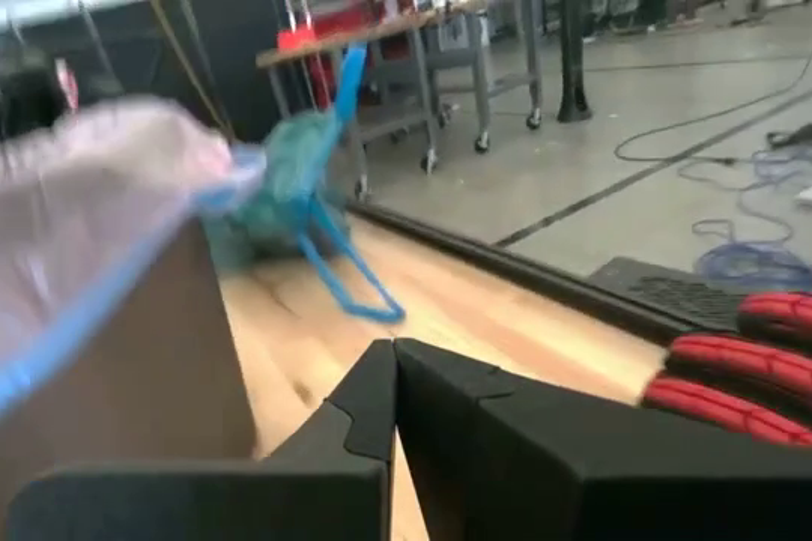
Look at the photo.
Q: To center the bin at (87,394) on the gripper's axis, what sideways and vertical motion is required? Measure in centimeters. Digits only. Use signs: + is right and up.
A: [-13.3, -7.9]
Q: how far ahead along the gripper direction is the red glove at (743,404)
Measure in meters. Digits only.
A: 0.094
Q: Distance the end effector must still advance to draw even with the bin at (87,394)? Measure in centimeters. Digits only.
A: 10.0
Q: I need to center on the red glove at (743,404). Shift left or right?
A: right
